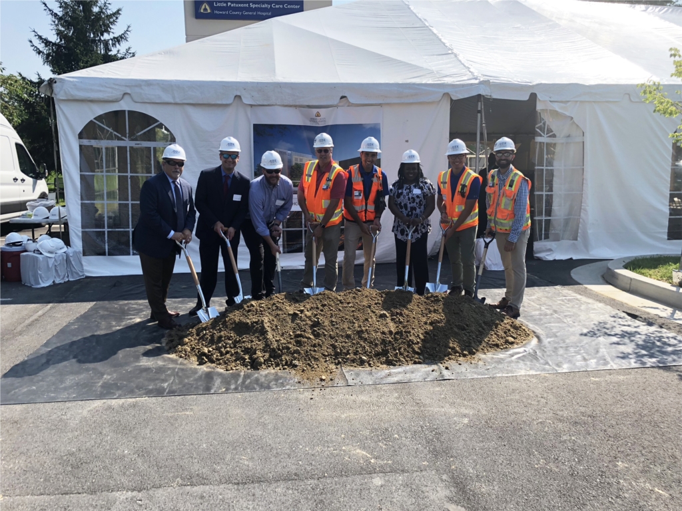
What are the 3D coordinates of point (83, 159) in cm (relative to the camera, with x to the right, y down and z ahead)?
(-388, -145, 781)

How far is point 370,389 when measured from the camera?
13.0ft

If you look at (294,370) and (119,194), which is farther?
(119,194)

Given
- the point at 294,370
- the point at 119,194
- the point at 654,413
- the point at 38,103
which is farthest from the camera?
the point at 38,103

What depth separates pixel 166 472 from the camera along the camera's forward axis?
9.34 feet

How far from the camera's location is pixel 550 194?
9.01 metres

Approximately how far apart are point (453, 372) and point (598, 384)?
3.61 feet

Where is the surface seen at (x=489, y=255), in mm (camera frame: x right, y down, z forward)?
(2400, -5, 8344)

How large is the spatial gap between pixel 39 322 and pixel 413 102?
5950mm

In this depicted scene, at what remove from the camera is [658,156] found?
9125 millimetres

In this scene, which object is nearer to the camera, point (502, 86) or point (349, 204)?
point (349, 204)

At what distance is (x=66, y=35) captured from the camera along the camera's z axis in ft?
88.4

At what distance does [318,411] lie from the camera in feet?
11.8

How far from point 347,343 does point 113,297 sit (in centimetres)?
367

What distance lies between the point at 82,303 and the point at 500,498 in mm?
5606

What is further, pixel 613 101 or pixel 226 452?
pixel 613 101

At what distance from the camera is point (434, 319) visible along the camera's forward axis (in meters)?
4.89

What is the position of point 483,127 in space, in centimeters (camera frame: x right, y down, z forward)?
(218, -196, 789)

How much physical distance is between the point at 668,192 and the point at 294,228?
22.0 ft

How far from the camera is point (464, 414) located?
3.53 meters

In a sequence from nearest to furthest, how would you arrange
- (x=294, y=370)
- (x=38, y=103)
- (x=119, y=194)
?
1. (x=294, y=370)
2. (x=119, y=194)
3. (x=38, y=103)

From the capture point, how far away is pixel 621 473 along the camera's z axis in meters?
2.83

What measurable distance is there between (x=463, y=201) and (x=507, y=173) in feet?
1.81
